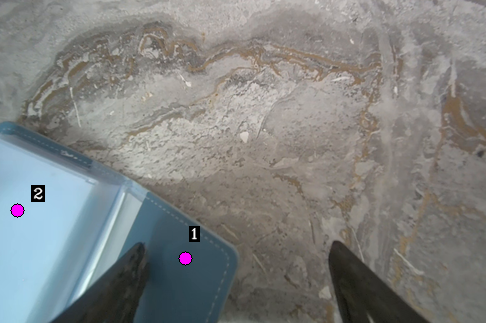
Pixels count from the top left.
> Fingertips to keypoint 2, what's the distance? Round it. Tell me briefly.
Roughly 0.12 meters.
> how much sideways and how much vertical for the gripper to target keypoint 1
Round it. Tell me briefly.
Needs 0.02 meters to the left and 0.00 meters down to point at keypoint 1.
